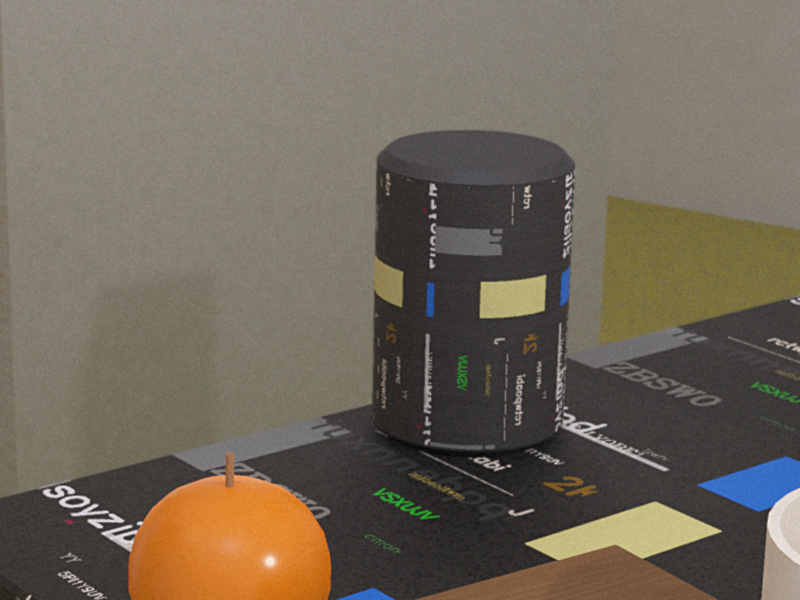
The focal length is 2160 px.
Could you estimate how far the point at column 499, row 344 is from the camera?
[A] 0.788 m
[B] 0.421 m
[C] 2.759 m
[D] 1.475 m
A

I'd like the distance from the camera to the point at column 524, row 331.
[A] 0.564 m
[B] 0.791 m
B

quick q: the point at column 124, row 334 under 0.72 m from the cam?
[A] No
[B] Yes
A

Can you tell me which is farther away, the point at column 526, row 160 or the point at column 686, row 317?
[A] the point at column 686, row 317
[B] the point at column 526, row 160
A

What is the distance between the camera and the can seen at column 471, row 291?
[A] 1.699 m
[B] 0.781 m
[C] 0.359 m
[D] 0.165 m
B

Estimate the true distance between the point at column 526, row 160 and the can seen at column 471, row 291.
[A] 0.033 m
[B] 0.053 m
B

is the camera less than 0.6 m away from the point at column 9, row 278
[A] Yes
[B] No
B

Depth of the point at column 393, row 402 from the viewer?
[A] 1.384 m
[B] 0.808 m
B

